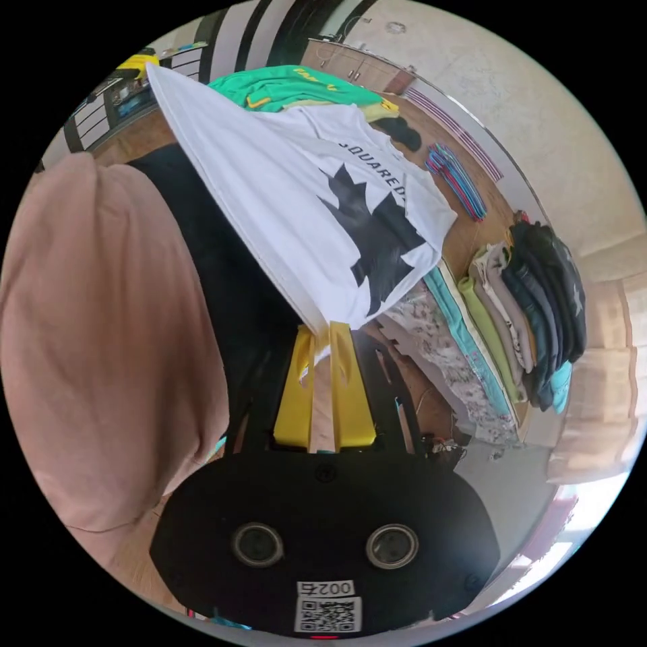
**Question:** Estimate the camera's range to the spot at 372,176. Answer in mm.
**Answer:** Roughly 534 mm.

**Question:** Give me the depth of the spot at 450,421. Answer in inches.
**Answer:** Roughly 61.2 in.

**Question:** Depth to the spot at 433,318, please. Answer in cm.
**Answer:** Roughly 76.1 cm.

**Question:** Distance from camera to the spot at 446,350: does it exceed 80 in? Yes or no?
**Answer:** No.

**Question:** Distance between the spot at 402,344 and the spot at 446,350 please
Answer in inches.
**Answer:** Roughly 18.7 in.

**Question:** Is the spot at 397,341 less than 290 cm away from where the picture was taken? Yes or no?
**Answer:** Yes.

